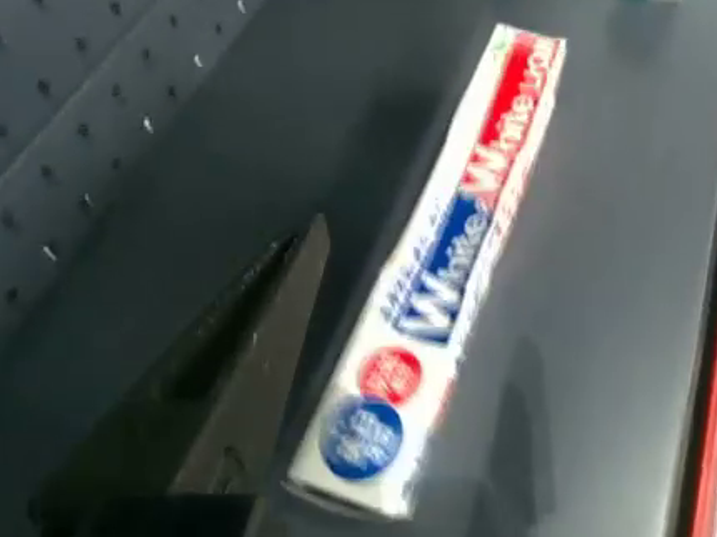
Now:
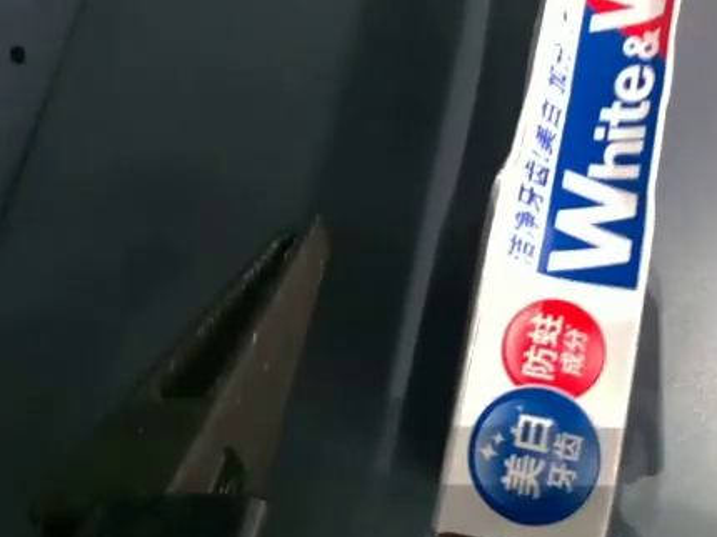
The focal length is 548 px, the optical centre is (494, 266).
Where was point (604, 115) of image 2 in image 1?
[454, 240]
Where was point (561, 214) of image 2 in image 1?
[414, 295]
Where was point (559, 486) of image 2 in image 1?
[370, 456]
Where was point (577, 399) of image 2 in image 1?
[396, 407]
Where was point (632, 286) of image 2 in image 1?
[444, 345]
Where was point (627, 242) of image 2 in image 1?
[447, 317]
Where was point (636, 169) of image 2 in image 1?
[463, 273]
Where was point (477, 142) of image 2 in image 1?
hidden
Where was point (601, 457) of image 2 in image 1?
[401, 444]
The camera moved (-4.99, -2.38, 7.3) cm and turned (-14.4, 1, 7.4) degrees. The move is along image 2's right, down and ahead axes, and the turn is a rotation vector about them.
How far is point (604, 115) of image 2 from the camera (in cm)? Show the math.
Same point in image 1: (454, 240)
Lens distortion: small
With the camera's turn undone = (454, 240) rotated by (14.4, -1, -7.4) degrees = (430, 104)
Disparity in x = 430 - 604 = -174 px
Pixels from centre = 430 - 494 = -64 px
Depth = (focal length * move right - pixels from centre * move ahead) / disparity = (548 * (-4.99) - (-64) * 7.3) / (-174) = (-2734.52 - (-467.2)) / (-174) = -2267.32 / (-174) = 13.0 cm
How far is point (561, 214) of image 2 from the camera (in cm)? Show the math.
Same point in image 1: (414, 295)
Lens distortion: small
With the camera's turn undone = (414, 295) rotated by (14.4, -1, -7.4) degrees = (398, 167)
Disparity in x = 398 - 561 = -163 px
Pixels from centre = 398 - 494 = -96 px
Depth = (focal length * move right - pixels from centre * move ahead) / disparity = (548 * (-4.99) - (-96) * 7.3) / (-163) = (-2734.52 - (-700.8)) / (-163) = -2033.72 / (-163) = 12.5 cm
